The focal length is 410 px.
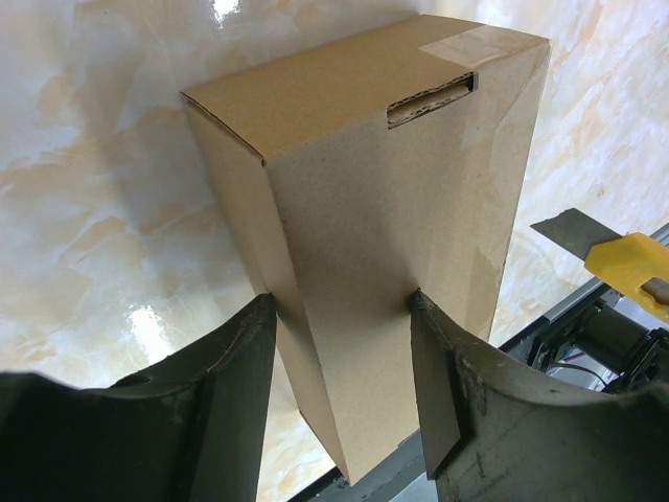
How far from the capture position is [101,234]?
0.390 ft

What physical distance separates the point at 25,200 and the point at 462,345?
11.5cm

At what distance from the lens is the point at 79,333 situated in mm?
130

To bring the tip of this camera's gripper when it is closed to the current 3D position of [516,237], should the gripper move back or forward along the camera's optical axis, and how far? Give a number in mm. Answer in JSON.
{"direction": "forward", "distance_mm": 138}

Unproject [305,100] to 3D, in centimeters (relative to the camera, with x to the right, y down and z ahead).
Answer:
(-0.8, -3.6, 9.7)

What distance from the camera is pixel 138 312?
13.9 centimetres

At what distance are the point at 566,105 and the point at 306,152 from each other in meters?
0.21

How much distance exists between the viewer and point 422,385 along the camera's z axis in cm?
12.3

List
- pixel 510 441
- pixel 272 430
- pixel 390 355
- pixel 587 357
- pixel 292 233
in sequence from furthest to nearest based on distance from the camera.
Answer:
pixel 587 357 > pixel 272 430 > pixel 390 355 > pixel 292 233 > pixel 510 441

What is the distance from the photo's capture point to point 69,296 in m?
0.12

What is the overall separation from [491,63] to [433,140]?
0.03 meters

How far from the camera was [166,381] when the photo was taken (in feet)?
0.24

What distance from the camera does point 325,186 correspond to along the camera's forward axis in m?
0.09

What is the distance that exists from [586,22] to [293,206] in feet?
0.69

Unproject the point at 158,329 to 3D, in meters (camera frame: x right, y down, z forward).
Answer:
(-0.066, 0.029, 0.148)

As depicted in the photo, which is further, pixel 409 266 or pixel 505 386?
pixel 409 266

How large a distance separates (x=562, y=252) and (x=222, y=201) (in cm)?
32.7

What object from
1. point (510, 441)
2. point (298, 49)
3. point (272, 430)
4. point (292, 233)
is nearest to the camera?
point (510, 441)

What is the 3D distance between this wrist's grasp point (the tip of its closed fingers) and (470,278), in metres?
0.05

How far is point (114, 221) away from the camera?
11.9 centimetres

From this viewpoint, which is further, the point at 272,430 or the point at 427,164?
the point at 272,430

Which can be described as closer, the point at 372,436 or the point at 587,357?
the point at 372,436

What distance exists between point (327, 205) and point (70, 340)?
99mm

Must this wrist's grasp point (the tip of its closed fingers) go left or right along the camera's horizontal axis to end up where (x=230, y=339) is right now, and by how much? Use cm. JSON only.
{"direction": "left", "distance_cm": 2.8}

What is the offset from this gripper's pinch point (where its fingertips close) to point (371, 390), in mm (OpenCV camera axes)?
(11, 34, 7)

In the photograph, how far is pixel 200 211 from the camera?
0.13 metres

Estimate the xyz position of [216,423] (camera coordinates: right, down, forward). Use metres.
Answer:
(-0.024, 0.034, 0.079)
